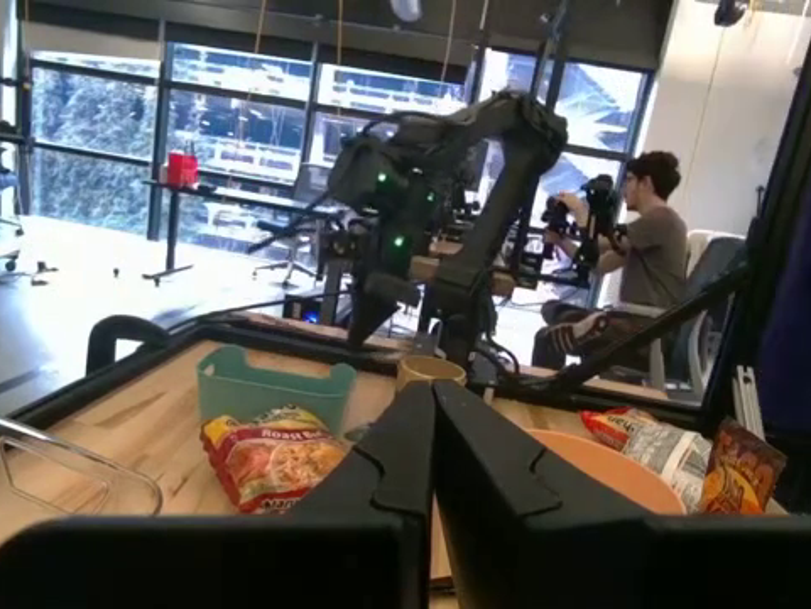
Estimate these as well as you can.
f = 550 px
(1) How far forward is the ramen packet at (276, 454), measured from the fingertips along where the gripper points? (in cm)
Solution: ~26.2 cm
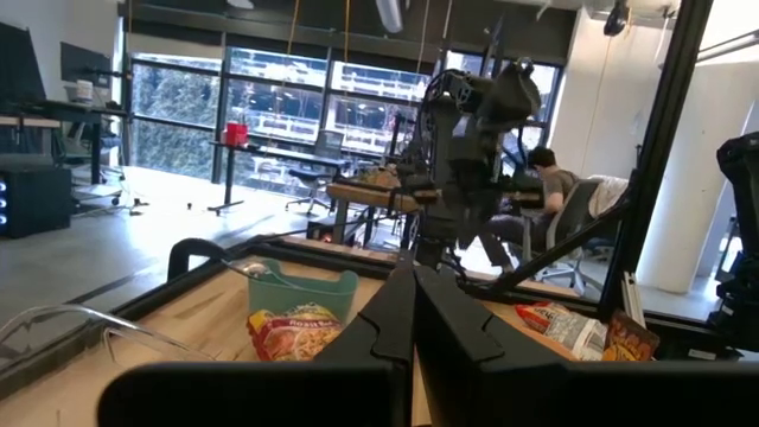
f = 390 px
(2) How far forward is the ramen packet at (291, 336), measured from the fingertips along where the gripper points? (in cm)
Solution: ~25.2 cm
